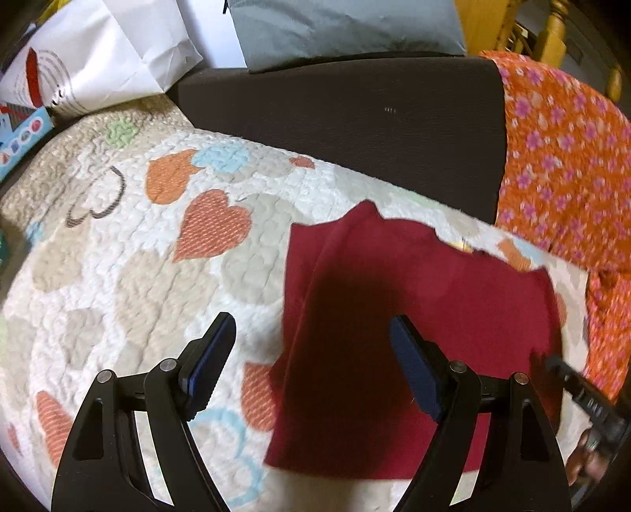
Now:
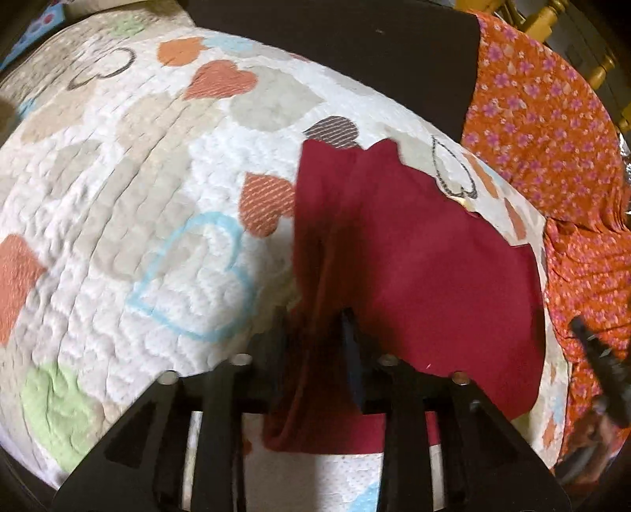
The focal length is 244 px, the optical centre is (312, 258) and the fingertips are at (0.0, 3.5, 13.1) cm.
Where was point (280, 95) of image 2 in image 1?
[280, 240]
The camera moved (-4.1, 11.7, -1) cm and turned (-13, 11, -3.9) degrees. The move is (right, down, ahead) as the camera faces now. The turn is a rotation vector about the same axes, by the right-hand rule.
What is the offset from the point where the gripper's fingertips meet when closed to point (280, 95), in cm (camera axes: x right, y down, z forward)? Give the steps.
In image 1: (280, 240)
Lens distortion: too large to triangulate
Depth ≈ 24.1 cm
Right of the camera ≈ -3.7 cm
Down from the camera ≈ -19.4 cm
From the fingertips = (right, down, depth) − fingertips = (-3.7, -19.4, 24.1) − (0.0, 3.5, 13.1) = (-3.7, -22.9, 11.0) cm
Between the fingers? no
